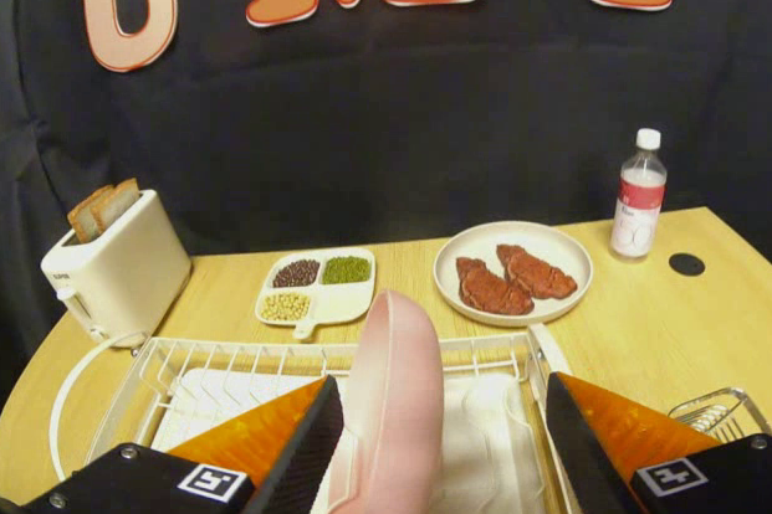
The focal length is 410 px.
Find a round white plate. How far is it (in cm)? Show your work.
Location: (547, 242)
Edge pixels: (434, 274), (592, 274)
Apparent size = 592 − 434 = 158 px
Actual size ≈ 19.0 cm
Distance = focal length × actual size / apparent size = 410 × 19.0 / 158 = 49.3 cm
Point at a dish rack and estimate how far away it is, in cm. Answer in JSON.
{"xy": [492, 488], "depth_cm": 23.2}
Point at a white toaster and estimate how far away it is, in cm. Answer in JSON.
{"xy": [116, 277], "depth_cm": 35.0}
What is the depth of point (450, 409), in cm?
30.6
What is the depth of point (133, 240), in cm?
39.5
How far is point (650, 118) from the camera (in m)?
0.564
